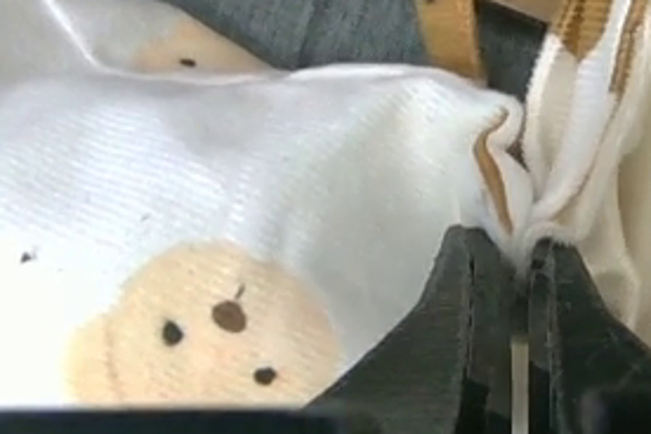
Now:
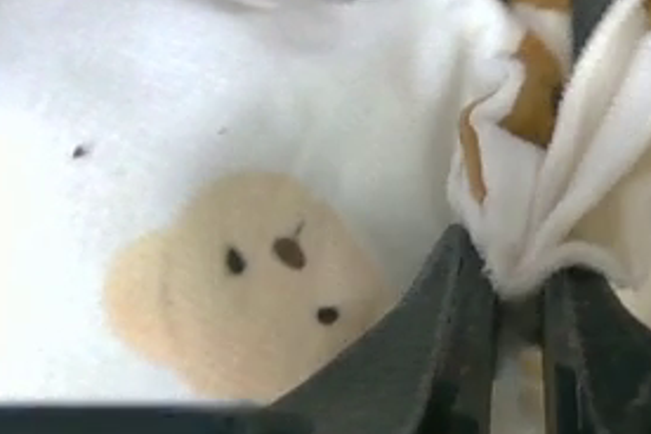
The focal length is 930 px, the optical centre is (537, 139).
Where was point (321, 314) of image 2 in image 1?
[259, 375]
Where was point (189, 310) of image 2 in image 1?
[136, 391]
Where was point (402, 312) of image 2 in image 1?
on the gripper
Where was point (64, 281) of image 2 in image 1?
[32, 375]
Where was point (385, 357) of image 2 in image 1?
on the gripper
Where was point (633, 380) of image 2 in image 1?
on the gripper
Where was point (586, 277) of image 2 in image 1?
on the gripper
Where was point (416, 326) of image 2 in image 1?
on the gripper
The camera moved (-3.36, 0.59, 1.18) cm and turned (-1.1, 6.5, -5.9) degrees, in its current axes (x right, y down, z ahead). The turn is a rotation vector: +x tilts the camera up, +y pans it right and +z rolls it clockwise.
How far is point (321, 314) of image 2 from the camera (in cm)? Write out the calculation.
Match in image 1: (259, 375)
Lens distortion: small
With the camera's turn undone = (259, 375) rotated by (1.1, -6.5, 5.9) degrees = (118, 329)
Parallax in x = 118 − 321 = -203 px
Pixels from centre = 118 − 537 = -419 px
Depth = (focal length × move right − pixels from centre × move ahead) / parallax = (930 × (-3.36) − (-419) × 1.18) / (-203) = (-3124.8 − (-494.42)) / (-203) = -2630.38 / (-203) = 13.0 cm
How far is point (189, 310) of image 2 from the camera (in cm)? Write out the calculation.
Match in image 1: (136, 391)
Lens distortion: small
With the camera's turn undone = (136, 391) rotated by (1.1, -6.5, 5.9) degrees = (-19, 336)
Parallax in x = -19 − 189 = -208 px
Pixels from centre = -19 − 537 = -556 px
Depth = (focal length × move right − pixels from centre × move ahead) / parallax = (930 × (-3.36) − (-556) × 1.18) / (-208) = (-3124.8 − (-656.08)) / (-208) = -2468.72 / (-208) = 11.9 cm
